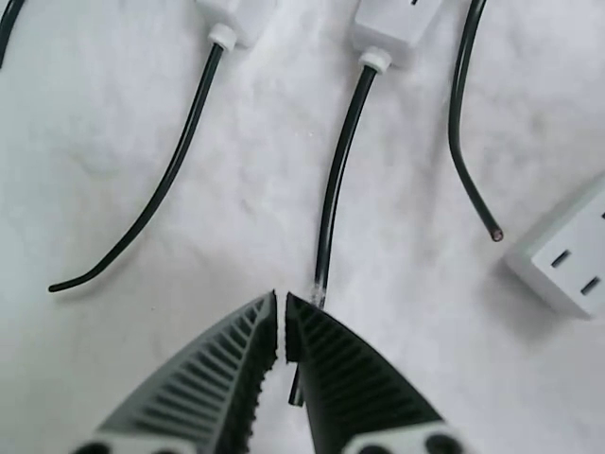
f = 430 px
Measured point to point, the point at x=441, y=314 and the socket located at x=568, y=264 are 4.4 centimeters apart.
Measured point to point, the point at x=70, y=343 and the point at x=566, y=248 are 18.8 centimeters apart.
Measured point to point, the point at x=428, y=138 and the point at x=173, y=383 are 11.7 centimeters apart.
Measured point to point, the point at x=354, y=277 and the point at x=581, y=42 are 11.3 centimeters apart.
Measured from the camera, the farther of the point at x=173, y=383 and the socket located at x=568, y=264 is the socket located at x=568, y=264.
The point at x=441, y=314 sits 15.2 centimeters from the camera.
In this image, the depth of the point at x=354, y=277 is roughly 15.7 centimeters.
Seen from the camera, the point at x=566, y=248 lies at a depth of 14.2 centimeters.
